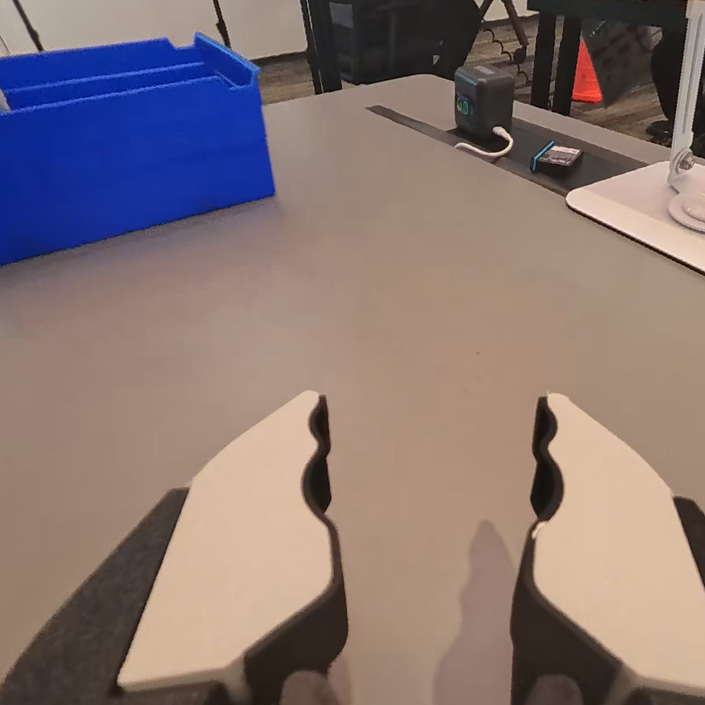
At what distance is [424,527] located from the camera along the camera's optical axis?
0.202 meters

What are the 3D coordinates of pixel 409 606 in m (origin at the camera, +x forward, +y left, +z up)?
(0.175, -0.024, -0.102)

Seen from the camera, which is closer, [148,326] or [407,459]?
[407,459]

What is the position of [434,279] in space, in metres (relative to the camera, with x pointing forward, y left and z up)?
(0.366, -0.066, 0.051)

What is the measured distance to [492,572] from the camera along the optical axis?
0.179 meters

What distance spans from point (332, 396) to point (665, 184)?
39.0 cm

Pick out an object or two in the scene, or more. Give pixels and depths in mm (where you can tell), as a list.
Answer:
- small black pack (556, 156): 497 mm
- white cable (508, 137)

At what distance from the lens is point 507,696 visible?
5.61 inches

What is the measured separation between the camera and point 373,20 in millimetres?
2393

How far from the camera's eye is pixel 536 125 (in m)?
0.617

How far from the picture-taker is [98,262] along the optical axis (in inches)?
17.92

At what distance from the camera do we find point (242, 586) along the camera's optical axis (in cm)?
7.1

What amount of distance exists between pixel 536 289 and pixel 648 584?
301 mm

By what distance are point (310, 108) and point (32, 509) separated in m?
0.667

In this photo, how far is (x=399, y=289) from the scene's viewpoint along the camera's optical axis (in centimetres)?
36.2

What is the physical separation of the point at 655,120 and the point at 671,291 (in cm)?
338.6
